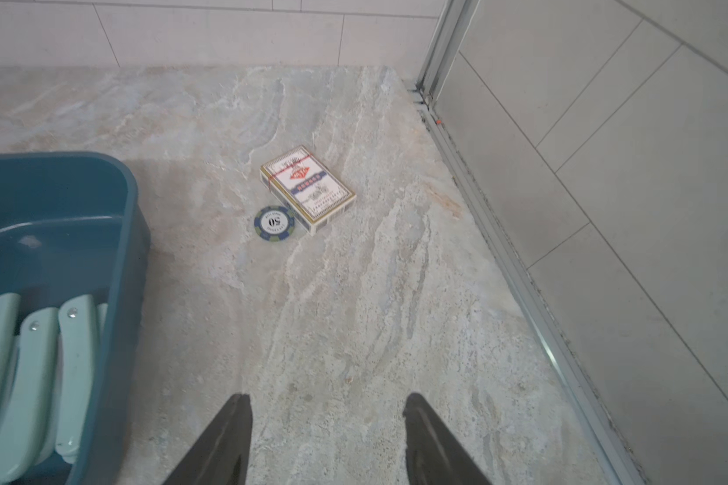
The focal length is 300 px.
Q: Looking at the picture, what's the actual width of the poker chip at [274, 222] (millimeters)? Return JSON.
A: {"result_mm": 41}
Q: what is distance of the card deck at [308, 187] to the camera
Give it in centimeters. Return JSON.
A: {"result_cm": 30.4}
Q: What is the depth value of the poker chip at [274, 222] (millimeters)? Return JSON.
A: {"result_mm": 296}
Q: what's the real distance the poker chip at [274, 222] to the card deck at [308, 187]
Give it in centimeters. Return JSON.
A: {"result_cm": 4.8}
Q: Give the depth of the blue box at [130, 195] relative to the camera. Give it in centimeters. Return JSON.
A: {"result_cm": 22.1}
